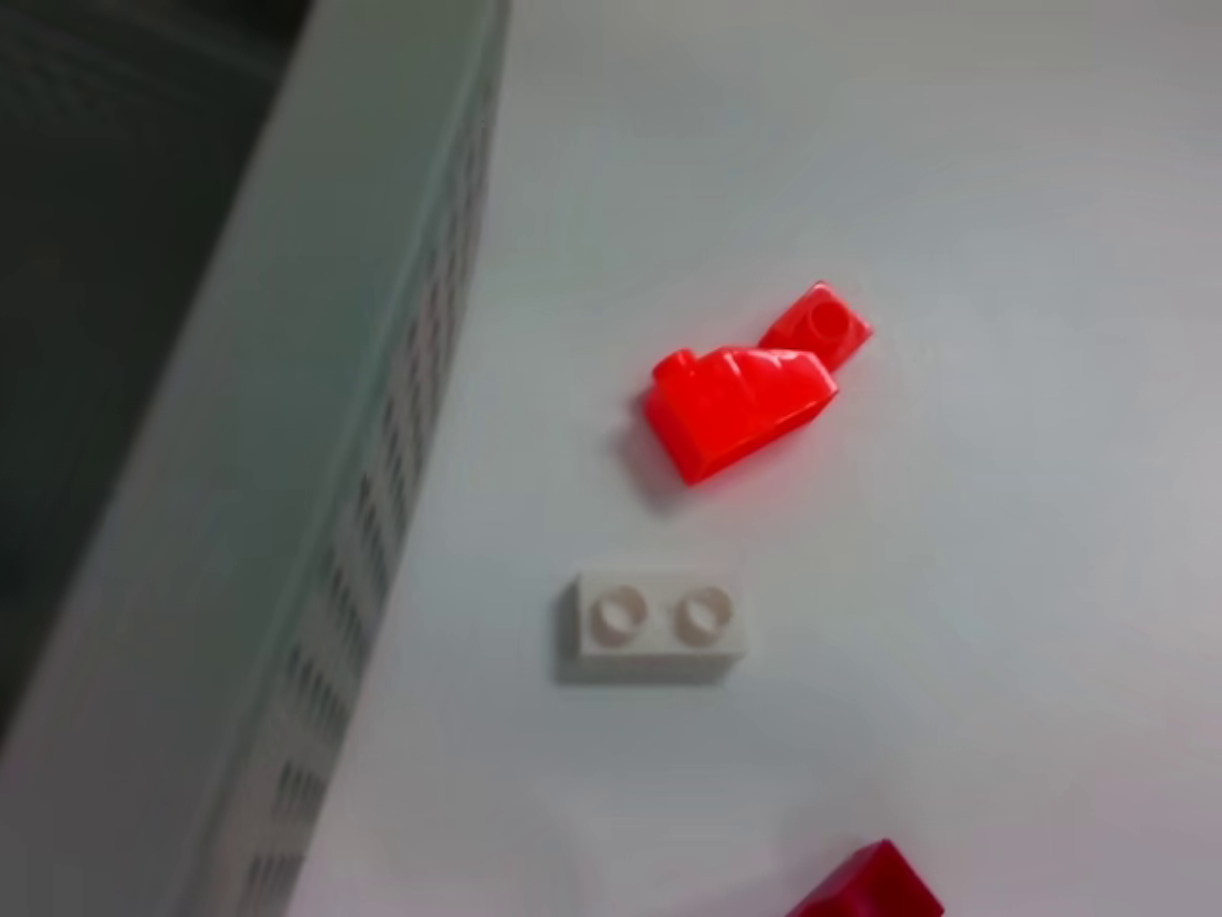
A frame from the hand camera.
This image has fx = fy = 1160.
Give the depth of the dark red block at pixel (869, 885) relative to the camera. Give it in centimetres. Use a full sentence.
Looking through the camera, the dark red block at pixel (869, 885) is about 19.8 centimetres away.
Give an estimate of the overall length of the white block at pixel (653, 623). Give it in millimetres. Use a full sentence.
Along its longest axis, the white block at pixel (653, 623) measures 30 millimetres.
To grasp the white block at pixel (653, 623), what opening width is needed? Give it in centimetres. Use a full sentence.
The true width of the white block at pixel (653, 623) is 2.1 centimetres.
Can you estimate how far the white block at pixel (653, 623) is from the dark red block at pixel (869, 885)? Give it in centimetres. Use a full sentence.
A straight line from the dark red block at pixel (869, 885) to the white block at pixel (653, 623) would be 5.7 centimetres long.
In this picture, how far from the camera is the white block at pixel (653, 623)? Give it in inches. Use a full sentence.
The estimated depth of the white block at pixel (653, 623) from the camera is 8.3 inches.
